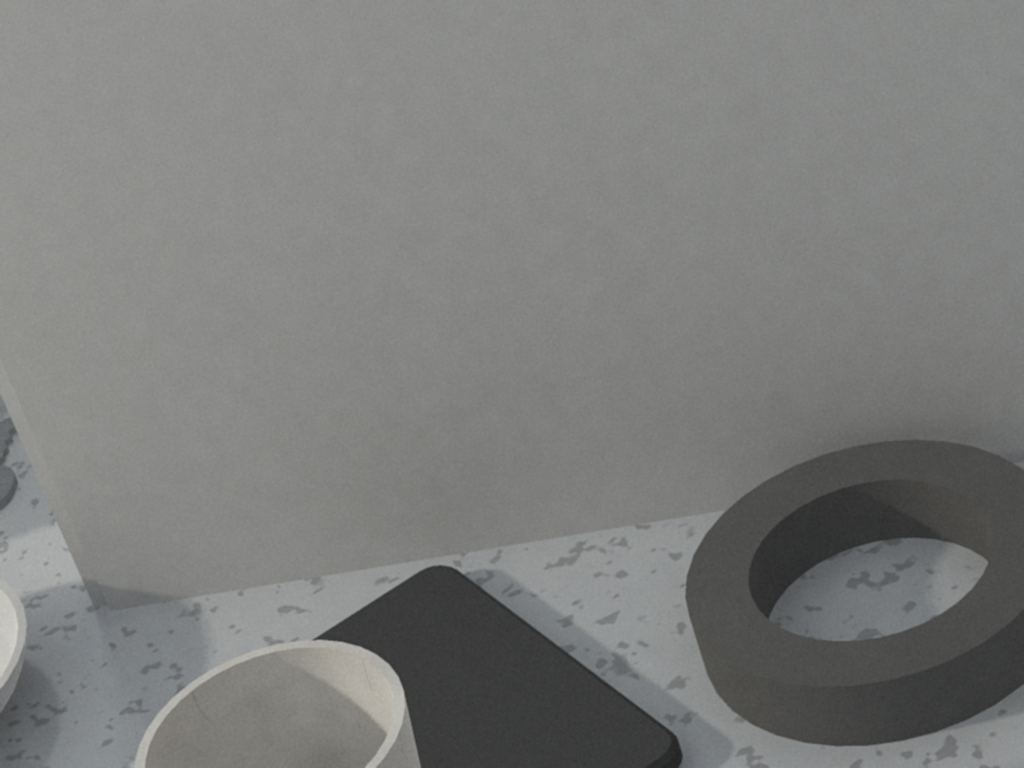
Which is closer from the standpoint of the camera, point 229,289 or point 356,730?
point 356,730

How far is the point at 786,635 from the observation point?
1.024 meters

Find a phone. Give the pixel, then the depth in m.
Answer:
(497, 684), 1.067 m

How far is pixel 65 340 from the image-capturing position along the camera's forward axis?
1.101m

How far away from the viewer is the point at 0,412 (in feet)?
4.231

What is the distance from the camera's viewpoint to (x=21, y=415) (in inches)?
44.29

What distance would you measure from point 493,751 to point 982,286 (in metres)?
0.209

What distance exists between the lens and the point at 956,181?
1039 mm

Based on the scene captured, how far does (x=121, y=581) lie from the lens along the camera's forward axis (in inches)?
45.65

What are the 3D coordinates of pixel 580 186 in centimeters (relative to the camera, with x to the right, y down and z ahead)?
(2.1, -6.1, 105.1)

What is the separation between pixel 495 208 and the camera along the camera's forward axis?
1.058 m

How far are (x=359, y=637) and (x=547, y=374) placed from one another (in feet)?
0.345

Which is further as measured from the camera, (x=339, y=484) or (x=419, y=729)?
(x=339, y=484)

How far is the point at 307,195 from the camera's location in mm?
1060

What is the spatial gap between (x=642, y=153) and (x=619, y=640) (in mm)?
157

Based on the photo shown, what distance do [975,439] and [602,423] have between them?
0.120 meters

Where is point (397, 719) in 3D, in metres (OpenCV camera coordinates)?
(-0.031, 0.090, 0.915)
